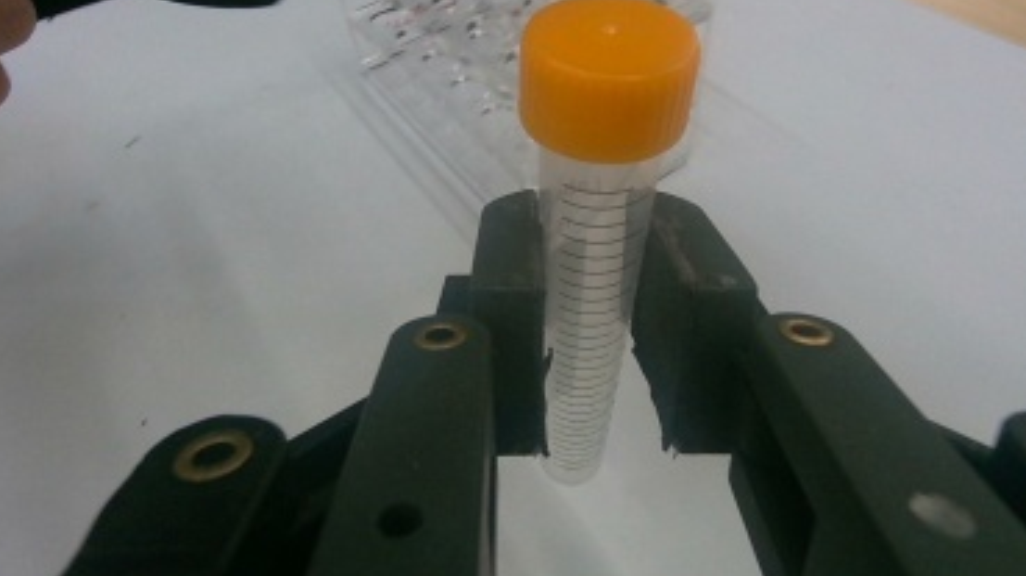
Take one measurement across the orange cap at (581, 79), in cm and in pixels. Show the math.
Real span ≈ 1.9 cm
Edges: (521, 79), (693, 79)
Span in the image = 693 - 521 = 172 px
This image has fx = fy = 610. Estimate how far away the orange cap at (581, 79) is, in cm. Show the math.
Depth = focal length · real span / span in the image = 610 · 1.9 / 172 = 6.7 cm
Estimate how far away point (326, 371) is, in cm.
20.4
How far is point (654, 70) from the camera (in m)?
0.062
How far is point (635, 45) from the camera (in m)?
0.065
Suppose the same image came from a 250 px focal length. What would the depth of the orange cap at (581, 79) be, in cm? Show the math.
Depth = focal length · real span / span in the image = 250 · 1.9 / 172 = 2.8 cm
